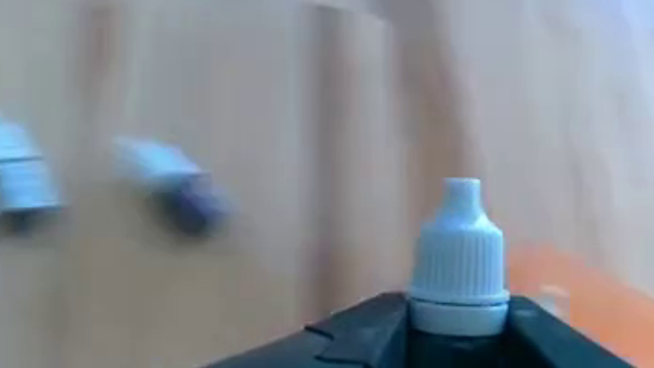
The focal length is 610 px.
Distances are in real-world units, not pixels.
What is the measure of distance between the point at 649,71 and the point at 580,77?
0.061 m

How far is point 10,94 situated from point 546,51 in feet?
0.908

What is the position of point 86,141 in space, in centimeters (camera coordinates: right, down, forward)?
(-9.5, -1.7, 25.7)

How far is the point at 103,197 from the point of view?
0.249 m

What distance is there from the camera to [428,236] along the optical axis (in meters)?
0.096

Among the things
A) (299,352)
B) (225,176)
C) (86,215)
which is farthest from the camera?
(225,176)

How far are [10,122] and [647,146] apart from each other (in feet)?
1.077

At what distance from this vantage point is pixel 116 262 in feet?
0.787

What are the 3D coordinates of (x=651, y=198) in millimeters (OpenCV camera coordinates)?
(188, 8, 329)

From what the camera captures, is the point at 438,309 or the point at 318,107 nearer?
the point at 438,309

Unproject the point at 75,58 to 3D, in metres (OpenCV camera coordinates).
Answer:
(-0.104, -0.052, 0.271)

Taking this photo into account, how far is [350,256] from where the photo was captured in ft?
0.873

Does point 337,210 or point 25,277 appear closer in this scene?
point 25,277

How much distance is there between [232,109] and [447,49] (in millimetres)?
126

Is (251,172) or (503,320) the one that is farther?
(251,172)

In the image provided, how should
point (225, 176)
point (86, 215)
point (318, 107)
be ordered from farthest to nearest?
point (318, 107) → point (225, 176) → point (86, 215)

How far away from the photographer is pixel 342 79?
304 mm

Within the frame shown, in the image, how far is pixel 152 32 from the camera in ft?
0.938

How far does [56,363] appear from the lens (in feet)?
0.724

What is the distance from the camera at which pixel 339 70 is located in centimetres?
30.6

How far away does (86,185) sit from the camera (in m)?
0.250

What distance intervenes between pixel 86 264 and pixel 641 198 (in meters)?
0.285

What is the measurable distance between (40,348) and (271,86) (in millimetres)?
145
